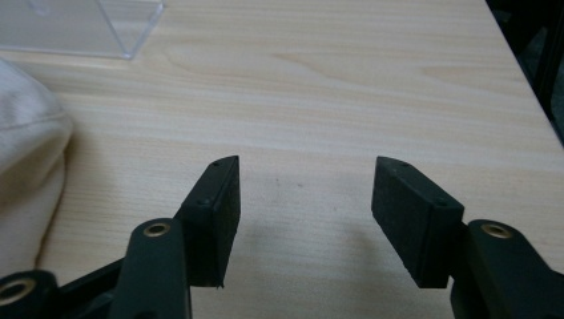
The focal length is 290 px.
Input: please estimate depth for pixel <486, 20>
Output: Close to 19.0 cm.
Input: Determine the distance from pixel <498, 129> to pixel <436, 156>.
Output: My estimate is 3.8 cm.
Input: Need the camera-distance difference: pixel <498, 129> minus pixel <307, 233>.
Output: I'd say 2.6 cm.
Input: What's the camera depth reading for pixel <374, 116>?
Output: Its depth is about 14.6 cm.
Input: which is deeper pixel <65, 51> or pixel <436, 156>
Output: The more distant is pixel <65, 51>.
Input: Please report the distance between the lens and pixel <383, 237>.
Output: It's roughly 11.3 cm from the lens.
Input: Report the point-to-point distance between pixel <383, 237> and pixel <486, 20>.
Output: It's about 17.3 cm.
